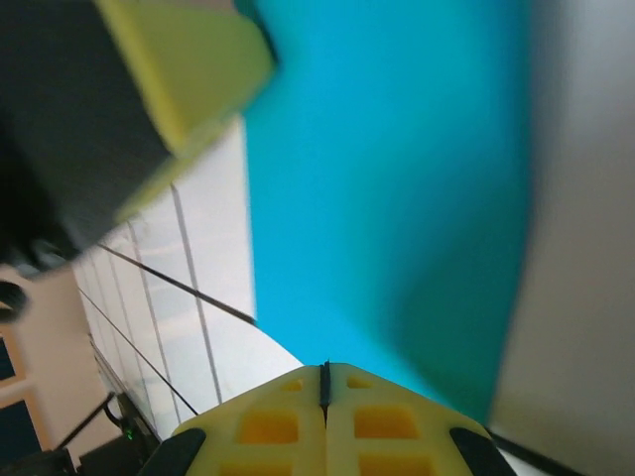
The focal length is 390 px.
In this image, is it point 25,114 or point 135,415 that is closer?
point 25,114

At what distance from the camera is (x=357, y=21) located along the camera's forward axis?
0.085 metres

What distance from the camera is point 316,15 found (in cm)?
9.4

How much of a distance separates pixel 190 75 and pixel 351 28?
0.126 feet

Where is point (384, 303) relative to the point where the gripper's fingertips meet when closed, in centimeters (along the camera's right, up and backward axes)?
(1.5, 1.8, -0.8)

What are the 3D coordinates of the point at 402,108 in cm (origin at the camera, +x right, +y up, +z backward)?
(1.8, 2.8, -8.3)

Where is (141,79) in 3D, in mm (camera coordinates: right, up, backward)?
(-38, 35, -84)

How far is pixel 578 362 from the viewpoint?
2.69 inches

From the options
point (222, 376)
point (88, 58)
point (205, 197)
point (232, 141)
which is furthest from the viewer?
point (222, 376)

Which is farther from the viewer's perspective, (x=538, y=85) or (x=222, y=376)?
(x=222, y=376)

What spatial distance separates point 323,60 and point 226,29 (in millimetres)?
26

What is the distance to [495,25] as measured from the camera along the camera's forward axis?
0.212 ft

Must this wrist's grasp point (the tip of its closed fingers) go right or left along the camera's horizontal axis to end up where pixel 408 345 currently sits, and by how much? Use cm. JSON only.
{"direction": "right", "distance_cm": 2.1}

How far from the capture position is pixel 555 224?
0.215 feet

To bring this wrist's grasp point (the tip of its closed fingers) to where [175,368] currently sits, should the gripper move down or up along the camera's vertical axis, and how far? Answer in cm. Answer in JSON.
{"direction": "down", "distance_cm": 5.6}

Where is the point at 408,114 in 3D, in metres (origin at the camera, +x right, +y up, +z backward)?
(0.019, 0.027, -0.082)

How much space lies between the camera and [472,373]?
0.281 feet

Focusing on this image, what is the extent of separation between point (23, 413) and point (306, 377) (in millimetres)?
759

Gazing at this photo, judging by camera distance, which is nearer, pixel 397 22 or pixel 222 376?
pixel 397 22

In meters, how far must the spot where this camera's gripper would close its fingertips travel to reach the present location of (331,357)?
0.031

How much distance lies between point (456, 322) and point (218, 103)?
0.075 m

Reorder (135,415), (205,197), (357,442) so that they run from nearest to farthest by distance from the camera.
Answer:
1. (357,442)
2. (205,197)
3. (135,415)

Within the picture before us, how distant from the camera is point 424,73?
0.077 m

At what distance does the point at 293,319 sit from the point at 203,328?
0.096m

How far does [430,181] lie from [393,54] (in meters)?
0.028

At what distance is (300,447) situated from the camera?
0.059 metres

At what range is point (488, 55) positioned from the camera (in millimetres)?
67
